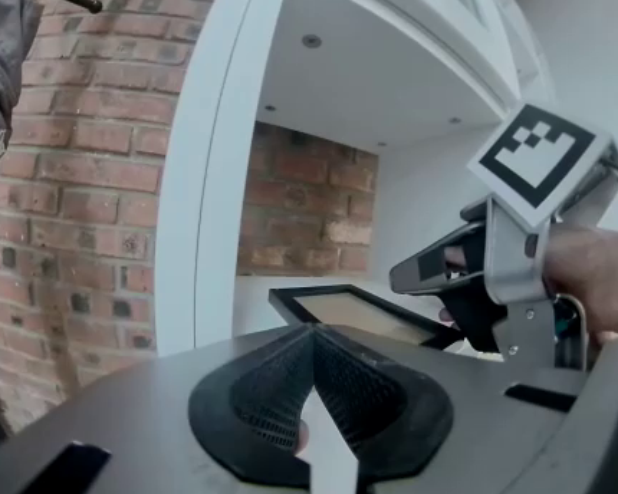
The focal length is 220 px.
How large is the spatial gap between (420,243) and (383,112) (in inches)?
7.13

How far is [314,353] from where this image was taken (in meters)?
0.106

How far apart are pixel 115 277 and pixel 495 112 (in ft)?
1.891

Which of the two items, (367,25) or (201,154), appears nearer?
(201,154)

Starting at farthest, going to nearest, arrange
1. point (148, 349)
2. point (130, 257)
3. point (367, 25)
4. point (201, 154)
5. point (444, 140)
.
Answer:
point (148, 349) > point (130, 257) > point (444, 140) > point (367, 25) > point (201, 154)

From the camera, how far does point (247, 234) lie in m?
0.379

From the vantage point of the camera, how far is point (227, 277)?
0.080 m

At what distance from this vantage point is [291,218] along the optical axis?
0.405m

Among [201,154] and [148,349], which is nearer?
[201,154]

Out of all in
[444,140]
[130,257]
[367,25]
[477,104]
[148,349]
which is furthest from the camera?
[148,349]

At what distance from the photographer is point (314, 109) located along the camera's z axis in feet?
0.756

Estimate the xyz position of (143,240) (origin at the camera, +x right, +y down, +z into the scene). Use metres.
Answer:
(-0.274, -0.005, 0.308)

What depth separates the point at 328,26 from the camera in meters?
0.103

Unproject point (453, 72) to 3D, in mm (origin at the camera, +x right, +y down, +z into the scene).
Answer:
(121, -141, 125)

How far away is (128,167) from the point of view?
27.7 centimetres

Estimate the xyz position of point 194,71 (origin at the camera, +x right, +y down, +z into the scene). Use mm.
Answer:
(-43, -65, 60)

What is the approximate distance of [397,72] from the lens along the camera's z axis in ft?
0.466

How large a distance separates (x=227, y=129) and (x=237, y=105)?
1.1 centimetres

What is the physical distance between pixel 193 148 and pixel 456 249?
16.7 centimetres

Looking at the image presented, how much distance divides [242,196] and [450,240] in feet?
0.455

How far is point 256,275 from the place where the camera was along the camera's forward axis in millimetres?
400

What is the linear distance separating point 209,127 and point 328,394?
0.130m

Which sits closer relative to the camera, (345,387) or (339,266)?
(345,387)
